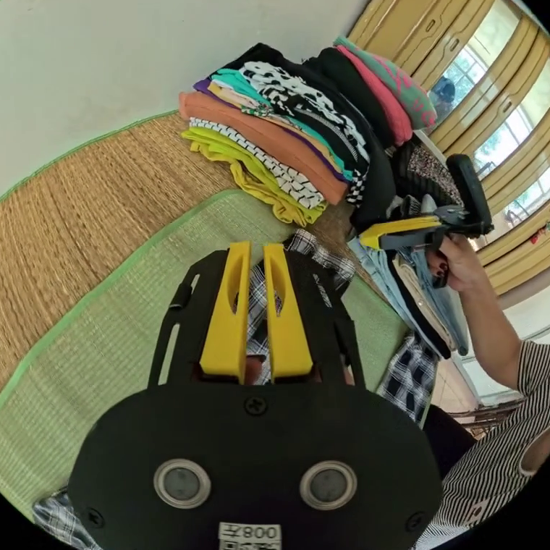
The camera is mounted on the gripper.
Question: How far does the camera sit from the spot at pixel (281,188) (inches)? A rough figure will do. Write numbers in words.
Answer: fifteen inches

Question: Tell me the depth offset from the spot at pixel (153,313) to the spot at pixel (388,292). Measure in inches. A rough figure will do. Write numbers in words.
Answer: eight inches

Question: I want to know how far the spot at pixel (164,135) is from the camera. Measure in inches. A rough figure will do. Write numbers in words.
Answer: fifteen inches

